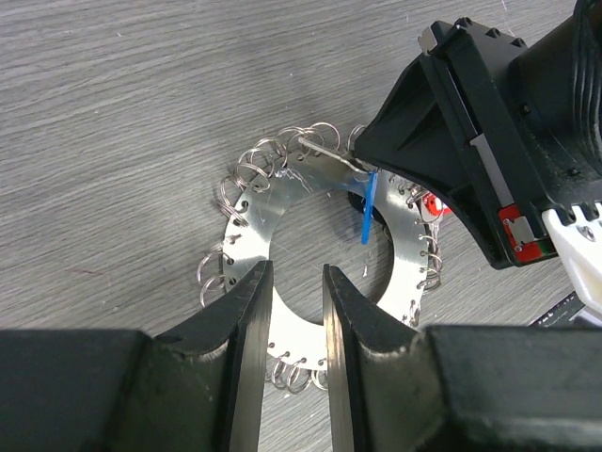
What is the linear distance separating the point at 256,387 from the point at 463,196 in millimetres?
117

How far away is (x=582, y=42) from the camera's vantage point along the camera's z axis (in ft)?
0.370

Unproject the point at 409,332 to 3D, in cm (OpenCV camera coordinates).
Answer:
(2.3, 2.2, 7.8)

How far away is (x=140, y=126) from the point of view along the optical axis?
0.195m

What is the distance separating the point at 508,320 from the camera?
306 mm

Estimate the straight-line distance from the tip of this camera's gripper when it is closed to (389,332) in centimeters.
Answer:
7.5

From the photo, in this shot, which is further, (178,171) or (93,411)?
(178,171)

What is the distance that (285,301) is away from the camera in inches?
8.96

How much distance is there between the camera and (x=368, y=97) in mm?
252

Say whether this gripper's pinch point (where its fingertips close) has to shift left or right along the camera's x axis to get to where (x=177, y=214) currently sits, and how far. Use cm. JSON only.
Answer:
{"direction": "left", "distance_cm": 6.6}

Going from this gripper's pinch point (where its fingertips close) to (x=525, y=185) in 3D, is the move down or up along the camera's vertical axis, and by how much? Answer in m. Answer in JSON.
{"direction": "up", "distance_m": 0.031}

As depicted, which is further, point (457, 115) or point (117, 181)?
point (117, 181)

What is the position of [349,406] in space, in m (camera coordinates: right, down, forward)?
(0.009, 0.033, 0.067)

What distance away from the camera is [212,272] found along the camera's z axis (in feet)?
0.688

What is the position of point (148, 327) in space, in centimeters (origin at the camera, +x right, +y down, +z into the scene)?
(-8.2, 5.3, 19.6)

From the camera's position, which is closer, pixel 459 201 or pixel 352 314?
pixel 352 314

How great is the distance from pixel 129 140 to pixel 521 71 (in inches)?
7.14

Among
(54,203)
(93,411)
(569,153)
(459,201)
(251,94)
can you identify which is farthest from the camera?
(251,94)

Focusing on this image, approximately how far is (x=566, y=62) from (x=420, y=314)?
19.1 centimetres

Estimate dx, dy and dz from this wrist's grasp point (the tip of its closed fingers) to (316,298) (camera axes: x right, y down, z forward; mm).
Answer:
(12, 28, 86)

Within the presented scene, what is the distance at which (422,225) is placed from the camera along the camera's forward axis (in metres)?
0.259

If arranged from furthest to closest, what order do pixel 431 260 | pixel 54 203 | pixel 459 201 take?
1. pixel 431 260
2. pixel 54 203
3. pixel 459 201

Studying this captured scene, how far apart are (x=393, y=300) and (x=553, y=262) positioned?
0.182 meters

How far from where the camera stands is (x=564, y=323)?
336 millimetres

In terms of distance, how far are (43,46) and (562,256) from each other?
0.785 ft

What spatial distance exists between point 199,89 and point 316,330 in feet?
0.520

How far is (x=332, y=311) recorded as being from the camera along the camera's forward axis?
0.326 ft
